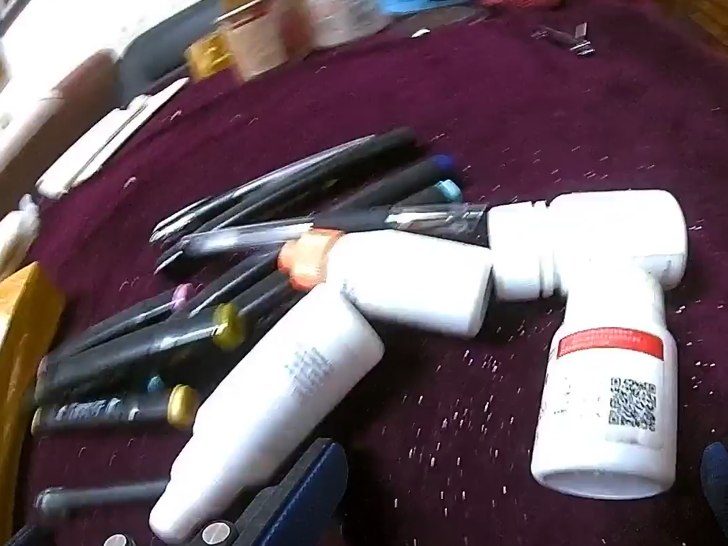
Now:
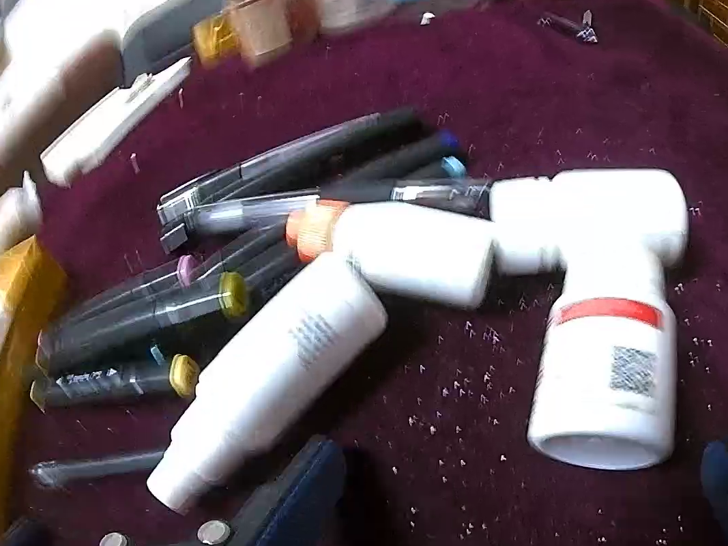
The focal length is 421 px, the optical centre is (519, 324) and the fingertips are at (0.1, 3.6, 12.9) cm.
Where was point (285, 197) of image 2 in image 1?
[280, 225]
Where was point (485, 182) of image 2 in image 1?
[482, 207]
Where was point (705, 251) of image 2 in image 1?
[706, 271]
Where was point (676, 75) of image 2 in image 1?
[673, 87]
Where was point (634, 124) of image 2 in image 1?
[632, 139]
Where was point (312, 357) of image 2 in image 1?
[308, 391]
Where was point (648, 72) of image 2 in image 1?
[645, 84]
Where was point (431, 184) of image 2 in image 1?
[426, 210]
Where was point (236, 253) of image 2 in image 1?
[232, 283]
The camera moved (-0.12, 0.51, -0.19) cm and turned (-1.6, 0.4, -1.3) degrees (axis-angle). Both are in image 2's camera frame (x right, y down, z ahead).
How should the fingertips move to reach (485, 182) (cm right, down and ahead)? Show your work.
Same point in image 1: (482, 207)
Lens distortion: too large to triangulate
Depth: about 13.9 cm
Right of the camera: about -1.2 cm
Down from the camera: about -4.9 cm
From the fingertips = (right, down, depth) - fingertips = (-1.2, -4.9, 13.9) - (0.1, 3.6, 12.9) = (-1.3, -8.5, 1.0) cm
Between the fingers? no
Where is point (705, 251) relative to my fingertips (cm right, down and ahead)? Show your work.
Same point in image 1: (706, 271)
Lens distortion: too large to triangulate
Depth: about 15.2 cm
Right of the camera: about 7.3 cm
Down from the camera: about -2.9 cm
From the fingertips = (right, down, depth) - fingertips = (7.3, -2.9, 15.2) - (0.1, 3.6, 12.9) = (7.2, -6.5, 2.3) cm
Between the fingers? no
